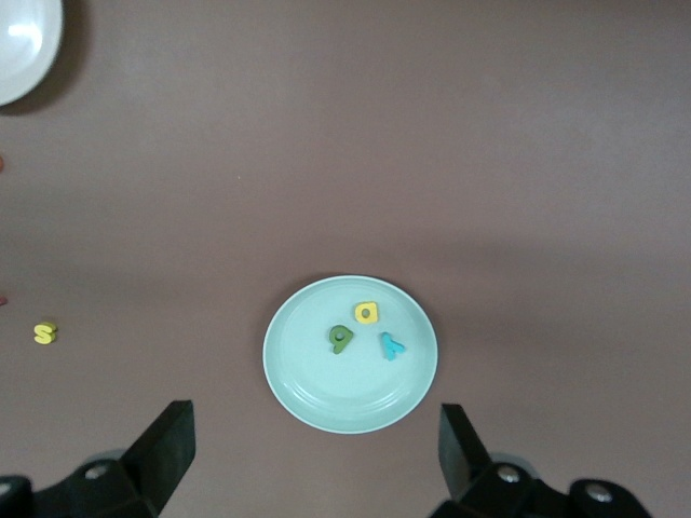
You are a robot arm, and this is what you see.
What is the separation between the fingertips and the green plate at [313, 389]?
35.7 cm
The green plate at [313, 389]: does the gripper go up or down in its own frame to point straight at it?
down
